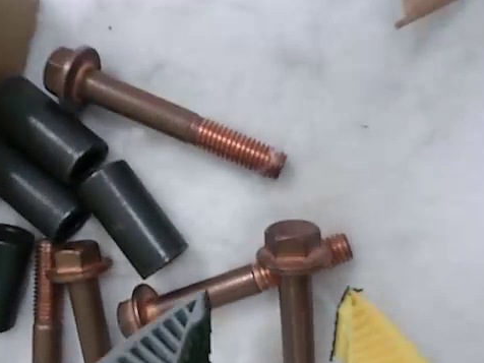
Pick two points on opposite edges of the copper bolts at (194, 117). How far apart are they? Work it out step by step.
True span ≈ 7.7 cm
Edges: (45, 63), (276, 148)
Apparent span = √((276 − 45)² + (148 − 63)²) = 246 px
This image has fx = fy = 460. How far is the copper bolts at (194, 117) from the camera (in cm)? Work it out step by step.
Depth = focal length × true span / apparent span = 460 × 7.7 / 246 = 14.4 cm
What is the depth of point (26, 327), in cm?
18.8
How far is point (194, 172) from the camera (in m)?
0.16
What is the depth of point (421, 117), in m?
0.14
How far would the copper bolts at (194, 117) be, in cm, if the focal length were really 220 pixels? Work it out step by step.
Depth = focal length × true span / apparent span = 220 × 7.7 / 246 = 6.9 cm
